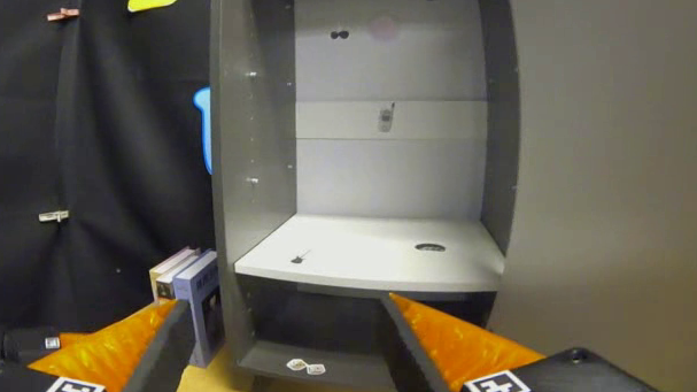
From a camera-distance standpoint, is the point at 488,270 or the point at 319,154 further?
the point at 319,154

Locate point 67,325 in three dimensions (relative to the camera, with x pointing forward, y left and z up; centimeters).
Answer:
(79.6, 78.9, -49.0)

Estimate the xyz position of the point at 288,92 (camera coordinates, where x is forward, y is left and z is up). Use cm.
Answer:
(61.3, 10.2, 20.5)

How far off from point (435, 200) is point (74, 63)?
102.6cm

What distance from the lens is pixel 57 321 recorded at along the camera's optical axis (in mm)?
766

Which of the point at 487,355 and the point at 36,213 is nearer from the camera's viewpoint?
the point at 487,355

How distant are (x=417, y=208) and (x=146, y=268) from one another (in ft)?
2.37

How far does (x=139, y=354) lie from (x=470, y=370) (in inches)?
3.98

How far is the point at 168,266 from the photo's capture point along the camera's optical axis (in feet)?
1.93

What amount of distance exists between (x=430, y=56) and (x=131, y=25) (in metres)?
0.79

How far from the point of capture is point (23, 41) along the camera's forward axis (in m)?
0.61

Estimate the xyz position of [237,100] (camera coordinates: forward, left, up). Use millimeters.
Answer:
(429, 138, 134)

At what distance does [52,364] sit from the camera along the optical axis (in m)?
0.07

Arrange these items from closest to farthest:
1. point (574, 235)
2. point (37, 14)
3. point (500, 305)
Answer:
point (574, 235) → point (500, 305) → point (37, 14)

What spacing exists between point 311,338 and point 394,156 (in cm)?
38.4

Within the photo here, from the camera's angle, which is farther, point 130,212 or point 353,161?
point 130,212

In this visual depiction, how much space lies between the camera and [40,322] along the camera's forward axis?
706 millimetres

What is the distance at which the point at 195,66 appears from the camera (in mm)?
764

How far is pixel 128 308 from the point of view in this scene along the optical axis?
902 millimetres

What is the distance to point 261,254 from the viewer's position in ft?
1.65

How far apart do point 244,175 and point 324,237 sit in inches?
7.31

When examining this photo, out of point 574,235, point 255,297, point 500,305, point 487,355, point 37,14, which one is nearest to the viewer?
point 487,355

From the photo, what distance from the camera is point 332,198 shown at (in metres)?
0.70
